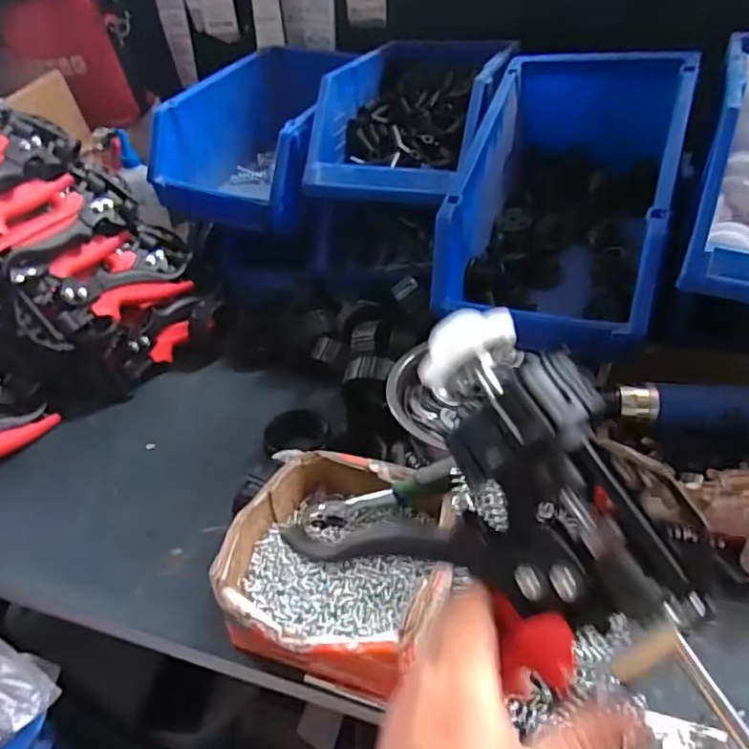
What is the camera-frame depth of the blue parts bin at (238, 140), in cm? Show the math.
Edge pixels: (161, 203), (352, 57)
Actual size across the view ≈ 35.2 cm
Apparent size = √((352 − 161)² + (203 − 57)²) = 240 px
Focal length ≈ 590 px
Distance = focal length × actual size / apparent size = 590 × 35.2 / 240 = 86.5 cm
